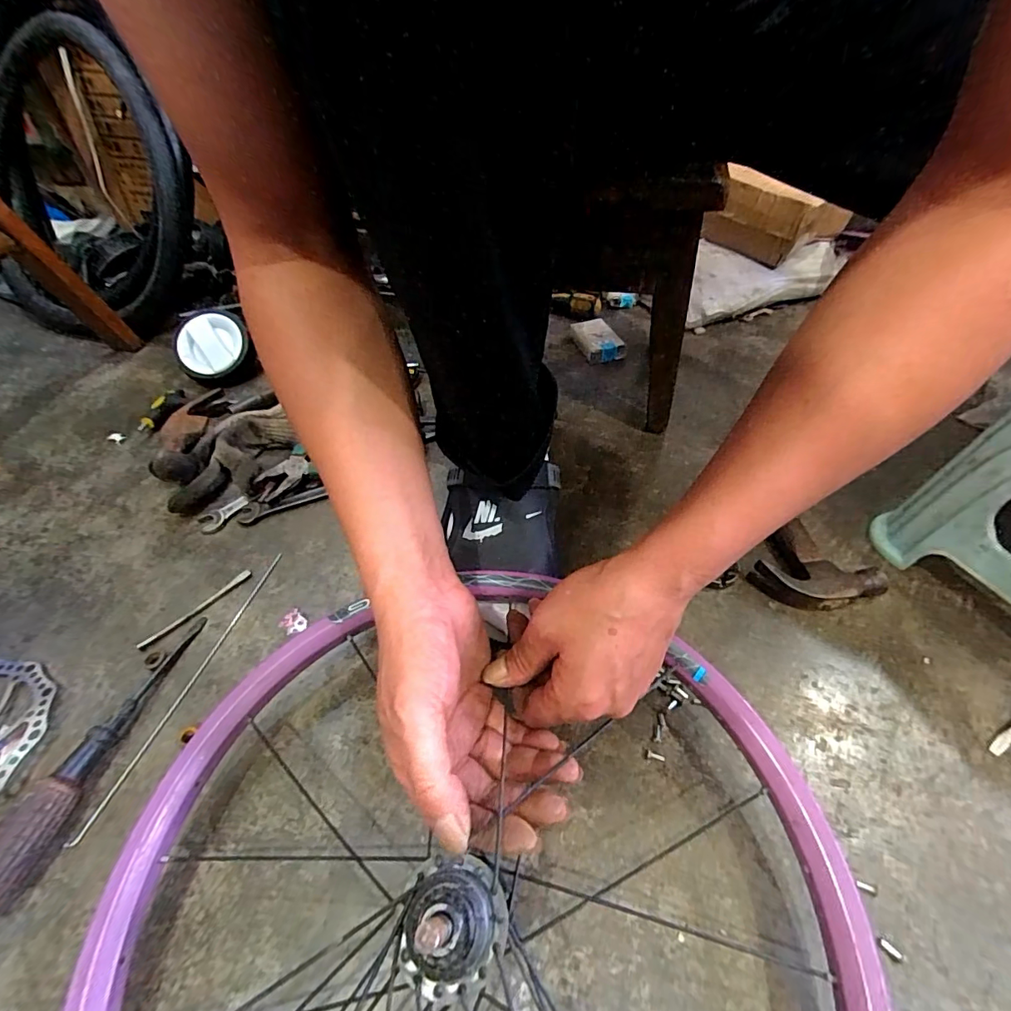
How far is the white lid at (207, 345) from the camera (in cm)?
68.7
